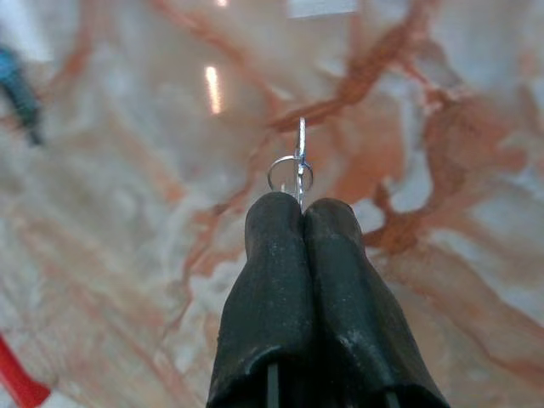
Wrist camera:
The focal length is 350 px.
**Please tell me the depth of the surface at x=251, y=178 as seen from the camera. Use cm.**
22.5

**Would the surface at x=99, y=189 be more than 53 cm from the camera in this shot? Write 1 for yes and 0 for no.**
0

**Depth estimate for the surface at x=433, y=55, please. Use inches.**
5.9

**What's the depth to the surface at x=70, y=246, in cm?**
37.9

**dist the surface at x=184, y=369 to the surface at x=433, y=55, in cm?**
39.6

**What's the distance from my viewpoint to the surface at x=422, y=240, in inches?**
7.6

